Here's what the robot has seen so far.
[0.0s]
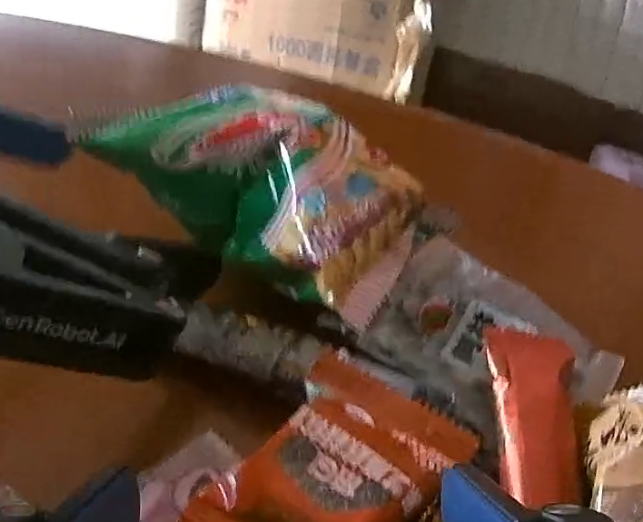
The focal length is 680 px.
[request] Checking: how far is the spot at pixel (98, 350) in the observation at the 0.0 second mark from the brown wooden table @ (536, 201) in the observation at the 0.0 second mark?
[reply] 12.1 inches
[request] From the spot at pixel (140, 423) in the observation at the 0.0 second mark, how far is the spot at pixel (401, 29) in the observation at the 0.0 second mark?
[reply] 47.9 inches
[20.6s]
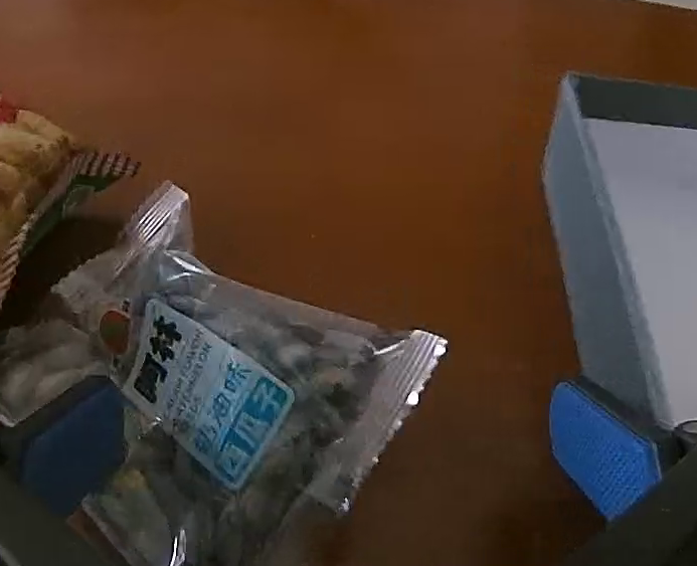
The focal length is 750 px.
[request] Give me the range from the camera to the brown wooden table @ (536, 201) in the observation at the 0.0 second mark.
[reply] 15.4 inches
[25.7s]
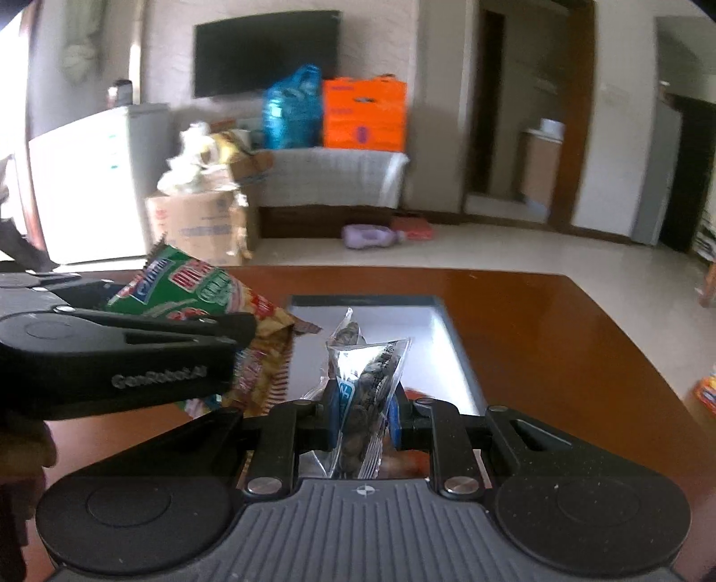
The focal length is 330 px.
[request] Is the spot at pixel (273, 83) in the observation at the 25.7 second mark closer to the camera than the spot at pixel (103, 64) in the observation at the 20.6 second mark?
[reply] No
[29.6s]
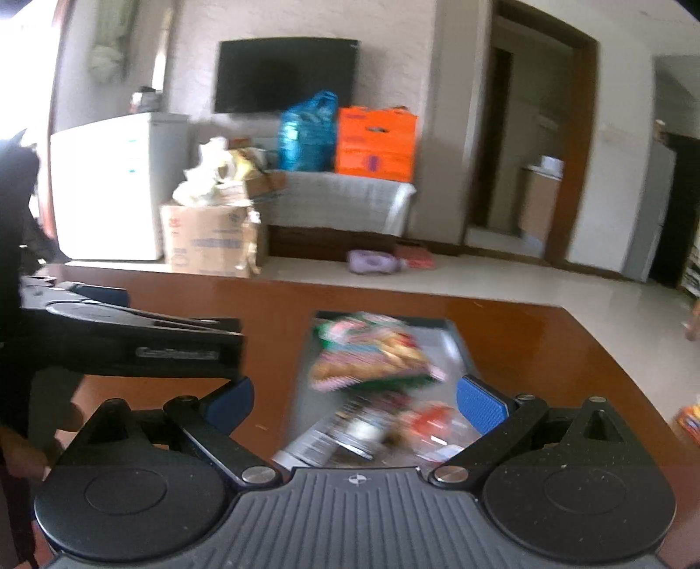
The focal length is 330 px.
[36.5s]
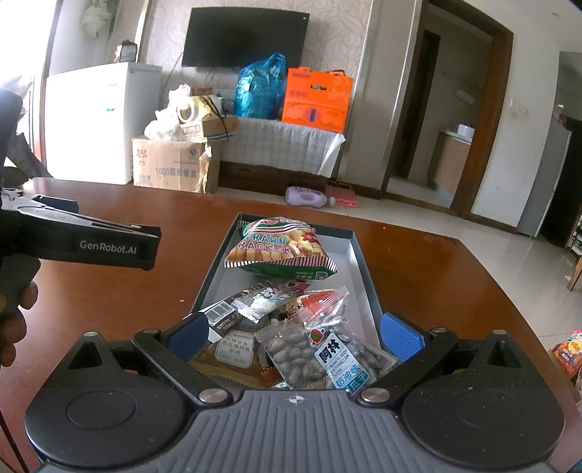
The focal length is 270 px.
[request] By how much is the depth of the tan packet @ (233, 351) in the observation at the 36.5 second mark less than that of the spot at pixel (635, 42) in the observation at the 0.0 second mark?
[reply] 51.4 inches
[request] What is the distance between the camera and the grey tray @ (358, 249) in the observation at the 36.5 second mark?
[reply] 13.5 inches
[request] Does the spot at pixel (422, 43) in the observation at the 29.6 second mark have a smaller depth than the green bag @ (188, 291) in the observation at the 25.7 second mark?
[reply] No
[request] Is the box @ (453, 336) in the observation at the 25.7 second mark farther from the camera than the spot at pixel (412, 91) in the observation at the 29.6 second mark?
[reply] No
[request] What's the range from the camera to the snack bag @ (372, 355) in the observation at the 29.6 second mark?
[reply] 11.2 inches
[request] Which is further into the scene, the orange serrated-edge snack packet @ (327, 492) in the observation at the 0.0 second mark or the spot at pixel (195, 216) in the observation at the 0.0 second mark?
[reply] The spot at pixel (195, 216) in the observation at the 0.0 second mark
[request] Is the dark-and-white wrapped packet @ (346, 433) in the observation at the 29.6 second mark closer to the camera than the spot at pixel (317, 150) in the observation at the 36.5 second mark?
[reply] Yes
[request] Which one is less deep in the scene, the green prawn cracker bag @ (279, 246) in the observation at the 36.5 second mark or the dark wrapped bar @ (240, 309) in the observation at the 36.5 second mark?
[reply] The dark wrapped bar
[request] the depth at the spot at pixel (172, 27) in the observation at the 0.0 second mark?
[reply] 66.2 inches
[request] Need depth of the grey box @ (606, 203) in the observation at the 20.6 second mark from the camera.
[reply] 7.3 inches
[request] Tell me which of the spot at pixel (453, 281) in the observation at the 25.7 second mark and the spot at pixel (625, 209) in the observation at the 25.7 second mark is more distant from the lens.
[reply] The spot at pixel (625, 209) in the observation at the 25.7 second mark
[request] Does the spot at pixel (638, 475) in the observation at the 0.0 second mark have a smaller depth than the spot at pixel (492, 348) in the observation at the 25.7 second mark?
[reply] Yes
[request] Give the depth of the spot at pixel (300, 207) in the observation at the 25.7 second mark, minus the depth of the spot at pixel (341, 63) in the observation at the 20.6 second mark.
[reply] 56.6 inches
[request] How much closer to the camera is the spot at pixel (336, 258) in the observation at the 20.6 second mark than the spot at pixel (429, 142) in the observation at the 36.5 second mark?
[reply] 114.8 inches
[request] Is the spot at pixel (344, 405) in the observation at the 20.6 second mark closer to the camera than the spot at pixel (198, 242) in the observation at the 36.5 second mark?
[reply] Yes
